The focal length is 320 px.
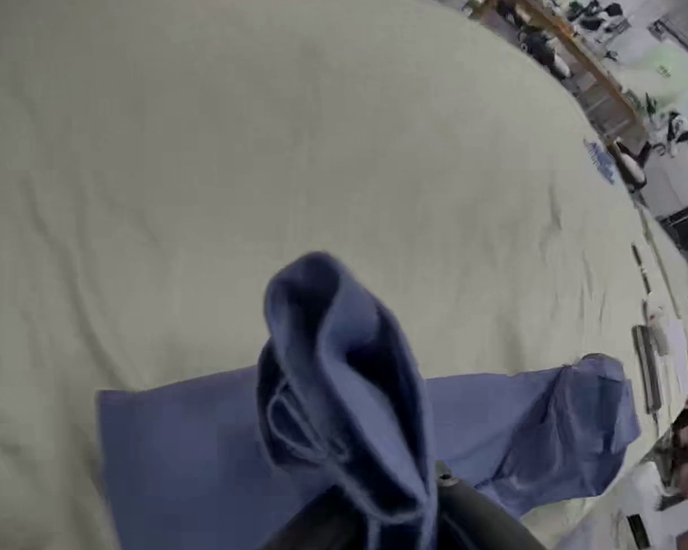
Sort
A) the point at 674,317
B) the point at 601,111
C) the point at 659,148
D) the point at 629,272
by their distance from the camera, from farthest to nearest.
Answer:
the point at 601,111
the point at 659,148
the point at 674,317
the point at 629,272

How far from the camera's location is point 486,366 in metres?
0.247

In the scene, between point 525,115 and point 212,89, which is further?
point 525,115

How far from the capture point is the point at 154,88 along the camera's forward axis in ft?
0.720

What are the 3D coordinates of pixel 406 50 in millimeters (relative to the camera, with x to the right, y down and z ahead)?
(79, -345, 413)

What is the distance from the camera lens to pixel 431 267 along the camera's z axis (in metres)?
0.263

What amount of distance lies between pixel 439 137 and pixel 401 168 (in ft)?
0.313

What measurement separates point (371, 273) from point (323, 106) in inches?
6.78

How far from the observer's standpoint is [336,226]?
0.240 m

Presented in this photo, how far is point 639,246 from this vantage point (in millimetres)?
587

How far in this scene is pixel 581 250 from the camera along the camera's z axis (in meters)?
0.404

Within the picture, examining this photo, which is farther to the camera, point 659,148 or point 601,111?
point 601,111

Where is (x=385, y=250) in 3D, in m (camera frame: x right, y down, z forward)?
(0.032, -0.019, 0.249)

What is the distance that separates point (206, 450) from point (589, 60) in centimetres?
212.0

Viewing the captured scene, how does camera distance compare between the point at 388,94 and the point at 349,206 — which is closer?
the point at 349,206

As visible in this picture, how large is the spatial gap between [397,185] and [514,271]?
0.155m

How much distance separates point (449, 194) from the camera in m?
0.310

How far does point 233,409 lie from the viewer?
0.510 ft

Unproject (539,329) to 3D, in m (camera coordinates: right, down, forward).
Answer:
(0.205, 0.054, 0.294)

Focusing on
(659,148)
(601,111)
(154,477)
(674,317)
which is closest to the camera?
(154,477)

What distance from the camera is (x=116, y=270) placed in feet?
0.541

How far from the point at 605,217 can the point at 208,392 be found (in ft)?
2.435

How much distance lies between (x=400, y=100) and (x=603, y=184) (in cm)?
64.0
